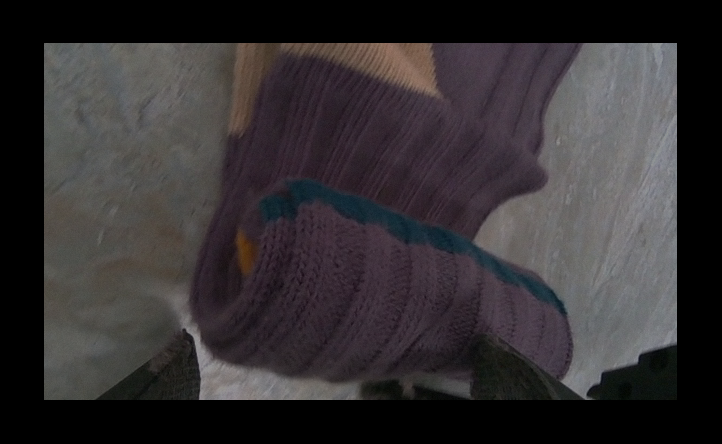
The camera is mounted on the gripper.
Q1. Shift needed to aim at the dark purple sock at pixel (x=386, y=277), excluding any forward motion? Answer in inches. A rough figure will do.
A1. About 0 inches to the right and 1 inch up.

